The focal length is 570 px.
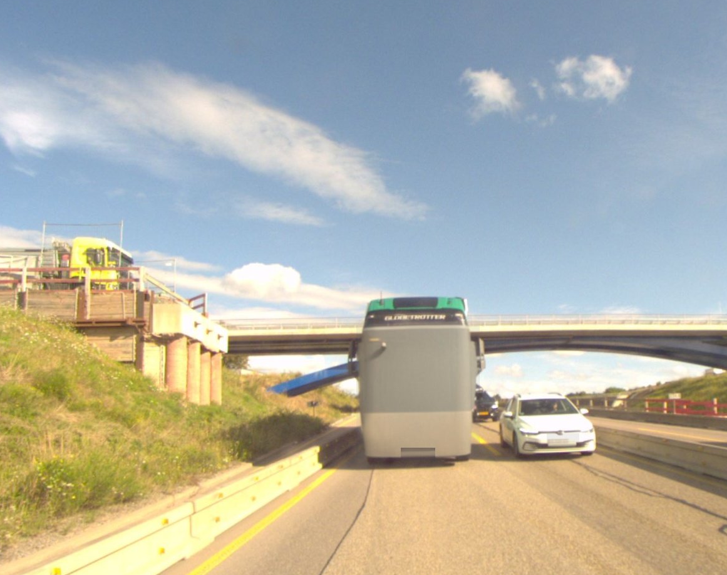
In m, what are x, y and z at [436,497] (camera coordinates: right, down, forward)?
(1.21, 3.39, 8.78)

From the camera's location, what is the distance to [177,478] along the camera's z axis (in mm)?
10303

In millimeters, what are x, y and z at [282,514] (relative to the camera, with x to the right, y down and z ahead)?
(-1142, 3269, 7998)

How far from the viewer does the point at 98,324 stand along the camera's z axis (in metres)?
25.5

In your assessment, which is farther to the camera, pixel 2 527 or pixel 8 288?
pixel 8 288

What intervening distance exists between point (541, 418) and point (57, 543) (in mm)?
10449

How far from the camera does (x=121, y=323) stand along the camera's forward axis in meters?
25.3

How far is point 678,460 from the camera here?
31.9 ft

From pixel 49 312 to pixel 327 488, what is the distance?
66.2 ft

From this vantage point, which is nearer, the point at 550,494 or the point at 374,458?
the point at 550,494

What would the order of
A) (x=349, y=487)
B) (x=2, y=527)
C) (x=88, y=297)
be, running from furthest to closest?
1. (x=88, y=297)
2. (x=349, y=487)
3. (x=2, y=527)

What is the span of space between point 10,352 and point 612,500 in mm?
17781

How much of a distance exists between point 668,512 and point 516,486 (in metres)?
3.04

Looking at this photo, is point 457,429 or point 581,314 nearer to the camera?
point 457,429

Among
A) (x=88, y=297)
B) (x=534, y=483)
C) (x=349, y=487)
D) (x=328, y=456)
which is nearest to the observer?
(x=534, y=483)

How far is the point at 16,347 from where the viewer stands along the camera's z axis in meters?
18.9

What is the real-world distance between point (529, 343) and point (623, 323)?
8.92 m

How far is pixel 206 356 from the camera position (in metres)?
28.6

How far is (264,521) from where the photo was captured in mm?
7614

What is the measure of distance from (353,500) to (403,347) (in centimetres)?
523

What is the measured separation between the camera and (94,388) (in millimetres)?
19248

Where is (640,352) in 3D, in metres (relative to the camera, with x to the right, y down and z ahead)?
(29.72, 6.68, 57.60)

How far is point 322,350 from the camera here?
197 ft
